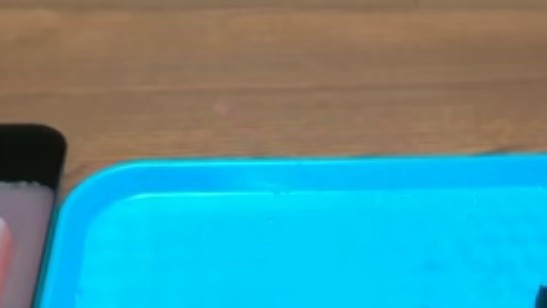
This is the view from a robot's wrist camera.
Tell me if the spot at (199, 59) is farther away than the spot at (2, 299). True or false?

True.

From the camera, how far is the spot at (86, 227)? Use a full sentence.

Looking through the camera, the spot at (86, 227) is about 33.7 centimetres away.

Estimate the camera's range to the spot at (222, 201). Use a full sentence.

The distance between the lens and the spot at (222, 201) is 36.8 centimetres.

